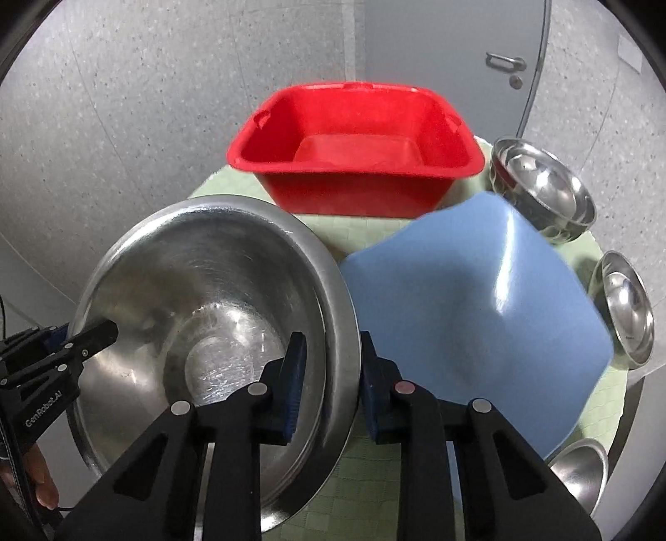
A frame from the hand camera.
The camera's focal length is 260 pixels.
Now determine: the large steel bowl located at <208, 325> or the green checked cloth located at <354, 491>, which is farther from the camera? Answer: The large steel bowl
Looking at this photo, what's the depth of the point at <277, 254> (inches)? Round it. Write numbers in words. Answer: Six inches
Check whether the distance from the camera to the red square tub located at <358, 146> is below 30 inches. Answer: Yes
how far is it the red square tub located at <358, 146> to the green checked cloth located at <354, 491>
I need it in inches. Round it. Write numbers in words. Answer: Fifteen inches
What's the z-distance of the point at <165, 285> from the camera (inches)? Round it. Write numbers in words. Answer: Seven inches
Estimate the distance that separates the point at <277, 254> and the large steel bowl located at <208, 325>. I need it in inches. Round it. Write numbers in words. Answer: Four inches
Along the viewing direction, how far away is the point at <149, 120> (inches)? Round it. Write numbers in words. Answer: Twenty-eight inches
